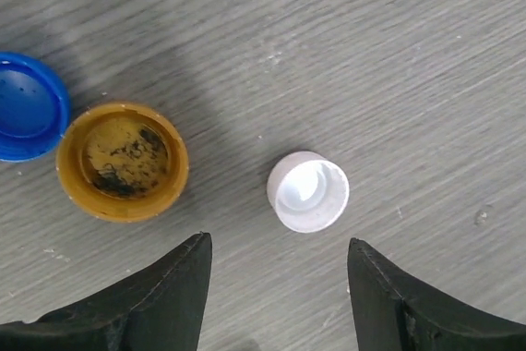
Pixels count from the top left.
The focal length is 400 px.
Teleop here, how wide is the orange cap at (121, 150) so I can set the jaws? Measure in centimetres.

The real width of the orange cap at (121, 150) is roughly 4 centimetres.

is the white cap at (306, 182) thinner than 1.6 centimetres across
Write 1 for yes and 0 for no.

0

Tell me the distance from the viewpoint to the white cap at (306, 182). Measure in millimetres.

The range from the camera to the white cap at (306, 182) is 164 millimetres.

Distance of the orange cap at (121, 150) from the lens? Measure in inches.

From where the picture was taken, the orange cap at (121, 150) is about 5 inches away.

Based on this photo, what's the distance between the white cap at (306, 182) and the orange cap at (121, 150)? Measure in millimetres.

The estimated distance from the orange cap at (121, 150) to the white cap at (306, 182) is 71 millimetres.

